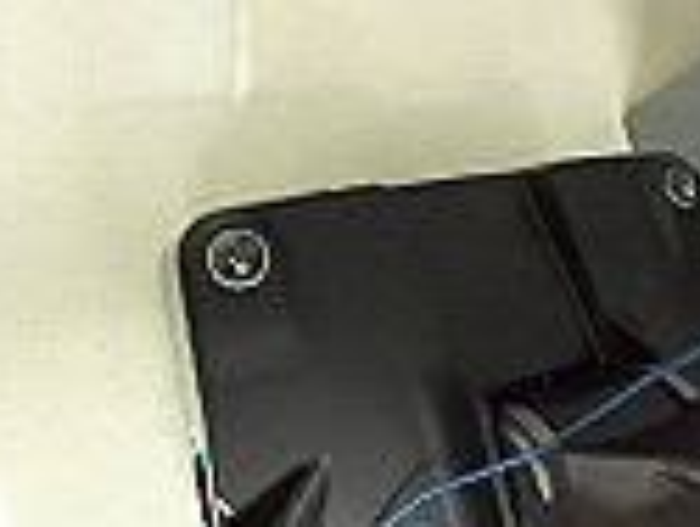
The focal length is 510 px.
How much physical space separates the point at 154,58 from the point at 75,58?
102mm

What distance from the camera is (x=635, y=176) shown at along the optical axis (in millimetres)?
592

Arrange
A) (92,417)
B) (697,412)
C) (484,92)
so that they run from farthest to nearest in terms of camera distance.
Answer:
(484,92)
(92,417)
(697,412)

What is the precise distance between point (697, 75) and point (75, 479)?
3.695 ft

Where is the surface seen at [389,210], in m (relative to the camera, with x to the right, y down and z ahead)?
(0.040, -0.053, 0.511)

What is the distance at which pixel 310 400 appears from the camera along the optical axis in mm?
448

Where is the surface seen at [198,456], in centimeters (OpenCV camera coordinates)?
(-12.6, 16.4, 44.4)

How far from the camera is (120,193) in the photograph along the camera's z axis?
2.420ft

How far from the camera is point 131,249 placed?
727 mm

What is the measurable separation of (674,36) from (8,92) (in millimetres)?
1238

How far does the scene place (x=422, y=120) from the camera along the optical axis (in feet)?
2.864

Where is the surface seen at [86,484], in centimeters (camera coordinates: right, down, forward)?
(-32.3, 27.4, 66.3)

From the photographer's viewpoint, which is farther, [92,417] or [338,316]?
[92,417]

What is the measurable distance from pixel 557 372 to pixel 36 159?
716 millimetres

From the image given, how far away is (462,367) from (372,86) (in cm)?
54.7

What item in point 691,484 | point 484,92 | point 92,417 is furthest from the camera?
point 484,92

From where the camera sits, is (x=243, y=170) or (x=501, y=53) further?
(x=501, y=53)

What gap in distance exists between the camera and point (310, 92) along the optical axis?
0.833m

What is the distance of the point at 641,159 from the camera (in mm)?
602

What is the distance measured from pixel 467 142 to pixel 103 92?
571 mm

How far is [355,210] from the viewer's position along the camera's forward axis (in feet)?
1.658

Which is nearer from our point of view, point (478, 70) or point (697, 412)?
point (697, 412)

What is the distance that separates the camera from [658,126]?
917mm
